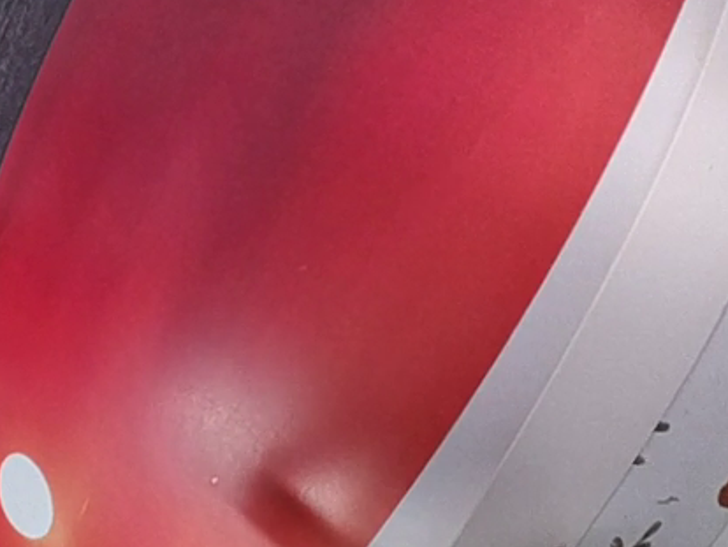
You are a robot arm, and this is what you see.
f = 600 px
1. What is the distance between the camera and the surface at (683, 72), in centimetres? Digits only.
8.8
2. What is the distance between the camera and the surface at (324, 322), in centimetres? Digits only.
11.0
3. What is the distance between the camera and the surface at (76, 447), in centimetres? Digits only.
13.1
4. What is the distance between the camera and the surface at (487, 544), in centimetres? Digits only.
10.0
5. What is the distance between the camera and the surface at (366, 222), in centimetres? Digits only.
10.7
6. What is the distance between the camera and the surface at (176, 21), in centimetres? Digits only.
12.0
